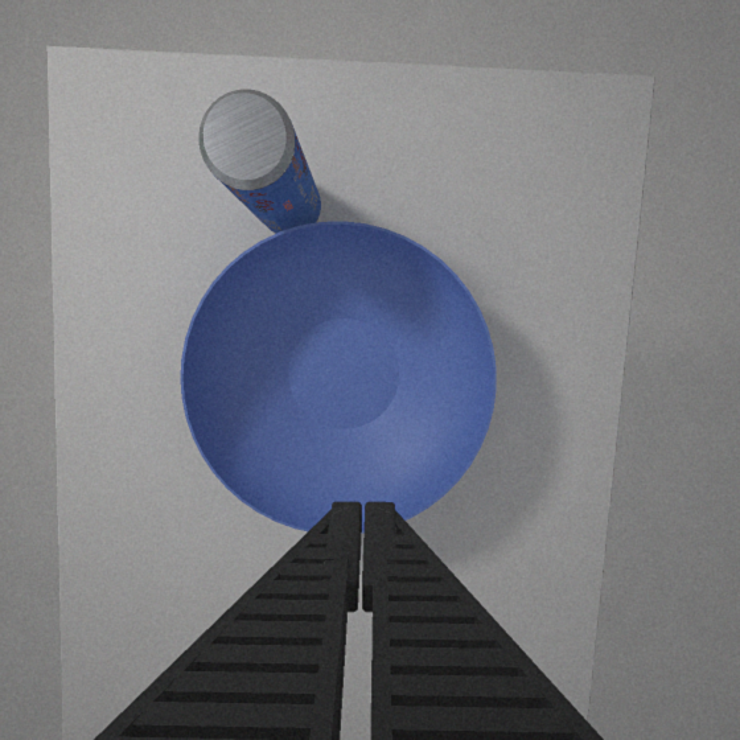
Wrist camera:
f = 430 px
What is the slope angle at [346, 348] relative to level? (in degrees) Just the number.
0
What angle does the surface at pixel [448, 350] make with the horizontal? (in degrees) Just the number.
38
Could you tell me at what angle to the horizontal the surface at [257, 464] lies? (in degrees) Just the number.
47
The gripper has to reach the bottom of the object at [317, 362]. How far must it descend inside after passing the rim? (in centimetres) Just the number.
6.4
